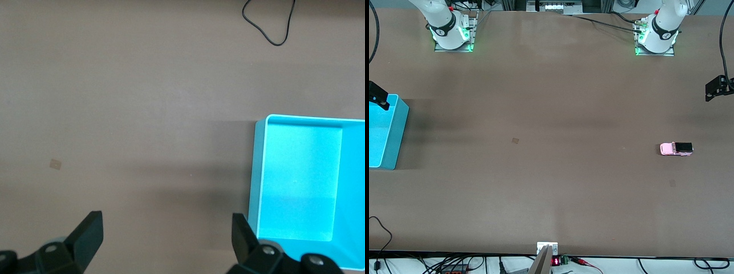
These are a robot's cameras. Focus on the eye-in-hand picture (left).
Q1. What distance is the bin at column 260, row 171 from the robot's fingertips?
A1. 0.360 m

